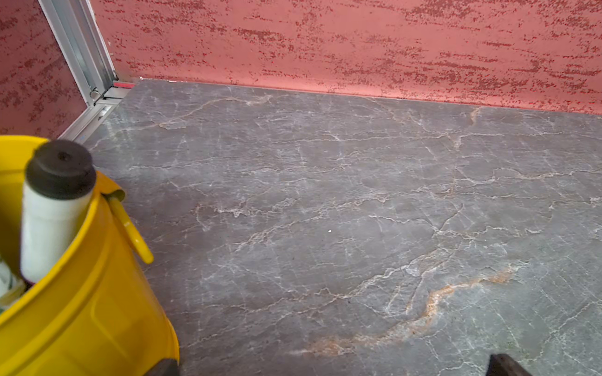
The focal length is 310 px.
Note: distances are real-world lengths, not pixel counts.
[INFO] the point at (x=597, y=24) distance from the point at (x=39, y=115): 26 inches
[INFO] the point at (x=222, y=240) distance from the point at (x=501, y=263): 9 inches
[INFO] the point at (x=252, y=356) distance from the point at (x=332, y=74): 14 inches
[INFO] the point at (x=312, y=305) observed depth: 8 inches
